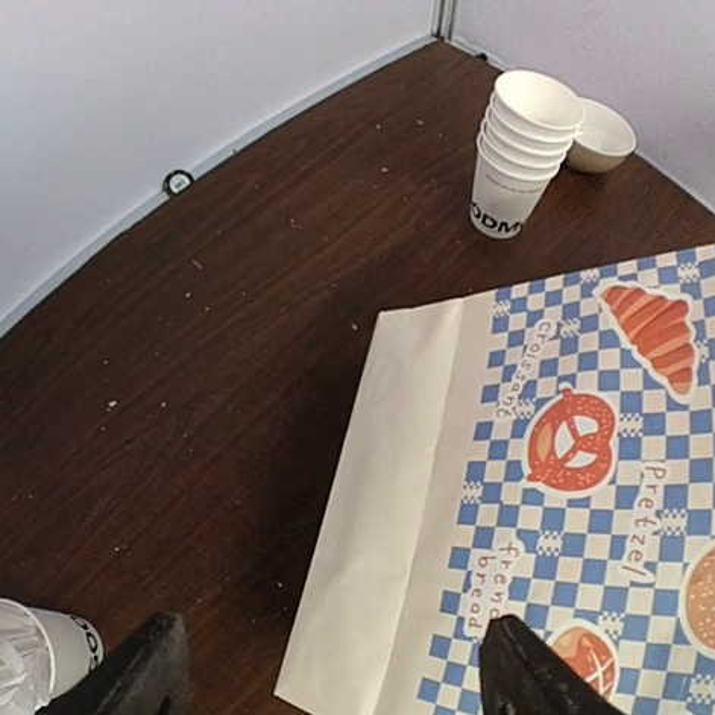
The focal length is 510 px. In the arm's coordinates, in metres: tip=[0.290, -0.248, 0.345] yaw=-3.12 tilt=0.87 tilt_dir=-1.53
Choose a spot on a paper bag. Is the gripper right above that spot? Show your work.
Paper bag: at (547, 500)
Where the gripper would land: (343, 615)
Error right in the picture ~ 0.103 m
Error up in the picture ~ 0.055 m
Picture right, in the arm's axes = (cos(yaw), sin(yaw)) = (cos(-3.12), sin(-3.12)) = (-1.000, -0.022)
Picture up, in the arm's axes = (-sin(yaw), cos(yaw)) = (0.022, -1.000)
Move = error right * picture right + error up * picture up = 0.103 * (-1.000, -0.022) + 0.055 * (0.022, -1.000) = (-0.102, -0.057) m
Target = tip + move = (0.290, -0.248) + (-0.102, -0.057) = (0.188, -0.305) m
Distance to move = sqrt((-0.102)**2 + (-0.057)**2) = 0.117 m
Lined up (within 0.02 m)? 0.117 >= 0.02, so no
